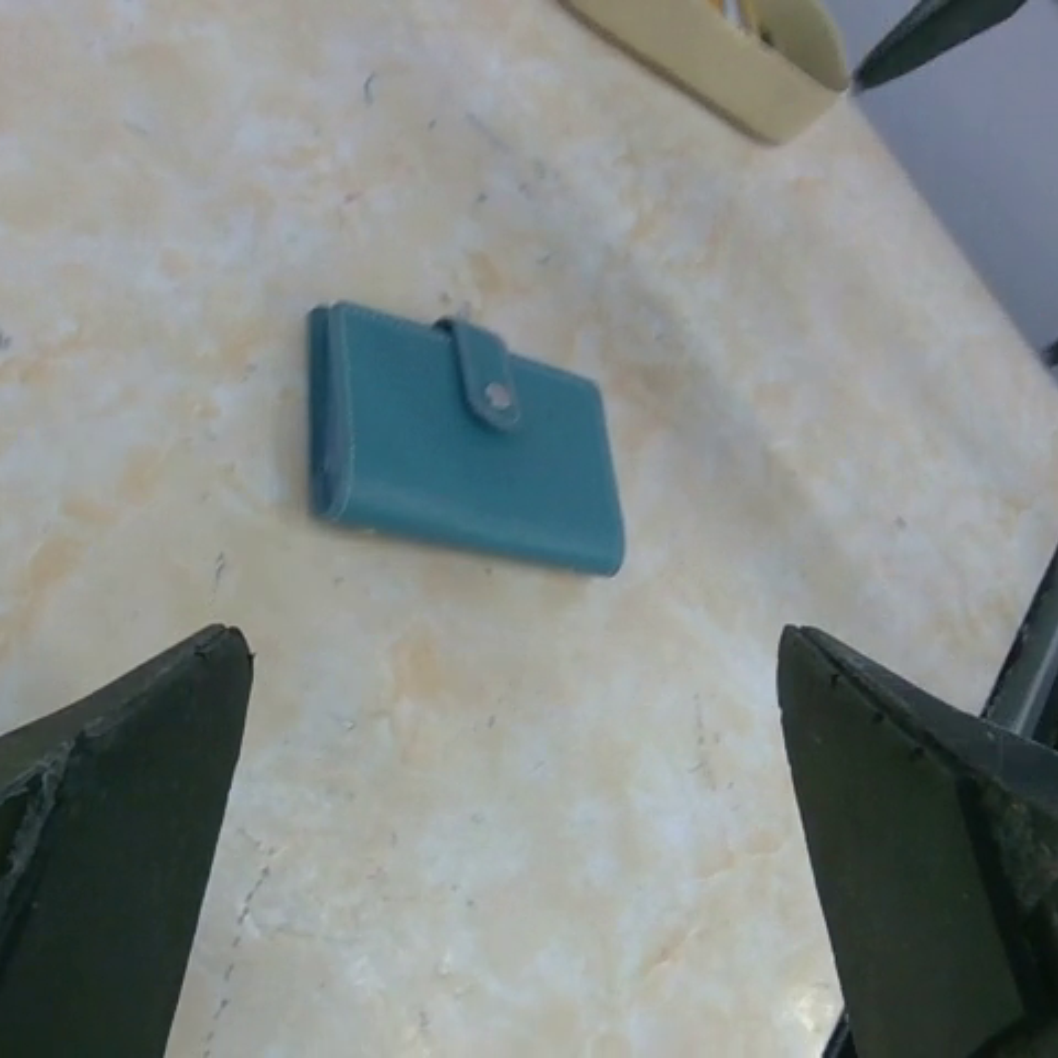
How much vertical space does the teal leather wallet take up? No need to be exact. It's 2 cm tall.
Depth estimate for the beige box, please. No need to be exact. I'd say 50 cm.
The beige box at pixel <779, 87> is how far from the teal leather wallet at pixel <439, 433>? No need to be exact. roughly 34 cm
